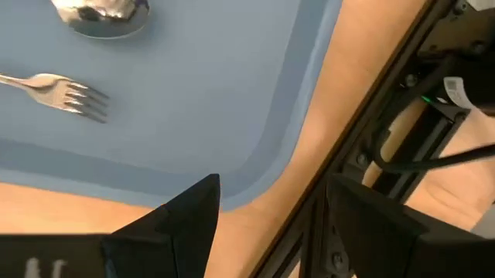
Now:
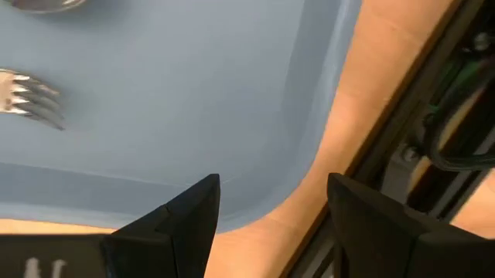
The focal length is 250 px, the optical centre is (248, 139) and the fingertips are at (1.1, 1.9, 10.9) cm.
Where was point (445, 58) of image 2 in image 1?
[389, 88]
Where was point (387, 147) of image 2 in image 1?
[347, 152]
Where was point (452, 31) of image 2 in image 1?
[393, 70]
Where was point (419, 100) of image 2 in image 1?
[370, 116]
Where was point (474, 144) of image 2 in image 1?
[412, 154]
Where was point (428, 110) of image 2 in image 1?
[375, 124]
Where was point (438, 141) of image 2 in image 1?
[382, 149]
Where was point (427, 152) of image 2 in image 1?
[374, 157]
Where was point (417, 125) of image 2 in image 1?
[367, 135]
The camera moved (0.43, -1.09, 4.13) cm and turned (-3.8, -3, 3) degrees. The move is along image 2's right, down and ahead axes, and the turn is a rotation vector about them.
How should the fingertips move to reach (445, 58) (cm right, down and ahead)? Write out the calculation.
Match in image 1: (389, 88)
Lens distortion: small
Corrected for the turn = (389, 88) rotated by (3.8, 3, -3) degrees = (406, 60)
Disparity in x = 406 − 445 = -39 px
Pixels from centre = 406 − 248 = 158 px
Depth = (focal length × move right − pixels from centre × move ahead) ÷ disparity = (250 × 0.43 − 158 × 4.13) ÷ (-39) = (107.5 − 652.54) ÷ (-39) = -545.04 ÷ (-39) = 14.0 cm
Right of the camera ≈ 11.2 cm
Down from the camera ≈ -4.6 cm
From the fingertips = (right, down, depth) − fingertips = (11.2, -4.6, 14.0) − (1.1, 1.9, 10.9) = (10.1, -6.5, 3.1) cm
Between the fingers? no
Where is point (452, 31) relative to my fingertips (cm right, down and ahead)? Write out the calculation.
Match in image 1: (393, 70)
Lens distortion: small
Corrected for the turn = (393, 70) rotated by (3.8, 3, -3) degrees = (410, 41)
Disparity in x = 410 − 452 = -42 px
Pixels from centre = 410 − 248 = 162 px
Depth = (focal length × move right − pixels from centre × move ahead) ÷ disparity = (250 × 0.43 − 162 × 4.13) ÷ (-42) = (107.5 − 669.06) ÷ (-42) = -561.56 ÷ (-42) = 13.4 cm
Right of the camera ≈ 11.1 cm
Down from the camera ≈ -5.9 cm
From the fingertips = (right, down, depth) − fingertips = (11.1, -5.9, 13.4) − (1.1, 1.9, 10.9) = (10.0, -7.8, 2.5) cm
Between the fingers? no
